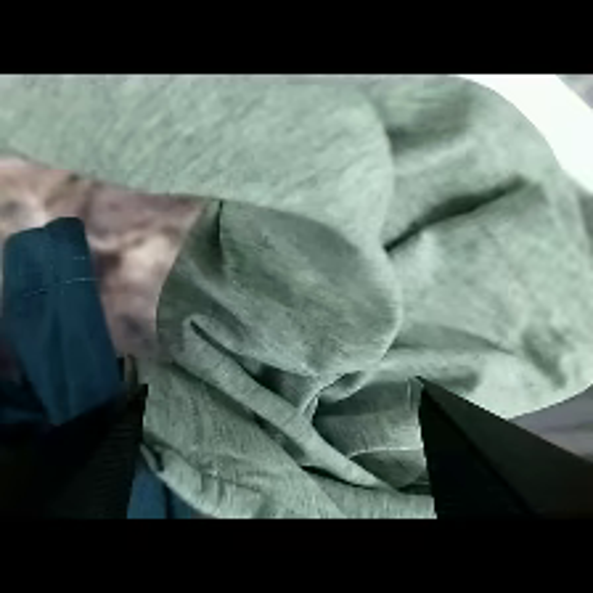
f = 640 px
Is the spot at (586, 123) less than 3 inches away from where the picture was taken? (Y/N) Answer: N
